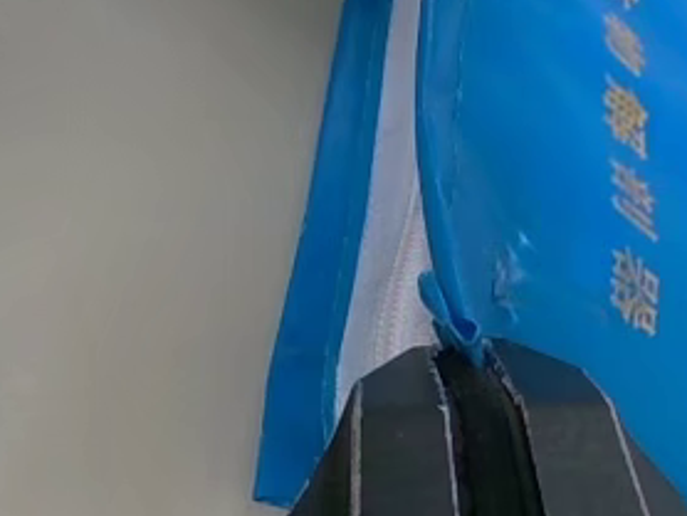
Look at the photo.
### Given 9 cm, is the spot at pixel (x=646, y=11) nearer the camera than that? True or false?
False.

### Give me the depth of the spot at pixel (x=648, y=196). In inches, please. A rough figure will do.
6 in.

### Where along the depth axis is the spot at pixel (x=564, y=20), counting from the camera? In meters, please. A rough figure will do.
0.16 m.

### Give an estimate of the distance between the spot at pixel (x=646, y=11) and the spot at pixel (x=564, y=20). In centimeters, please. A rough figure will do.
3 cm.

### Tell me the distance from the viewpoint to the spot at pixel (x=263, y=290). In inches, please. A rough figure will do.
5 in.

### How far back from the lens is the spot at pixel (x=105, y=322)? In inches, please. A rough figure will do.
4 in.

